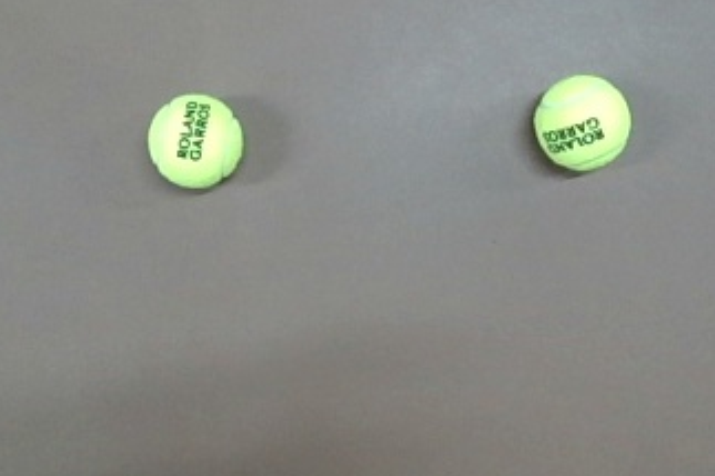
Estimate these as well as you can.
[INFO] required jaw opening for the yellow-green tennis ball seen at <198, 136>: 0.06m
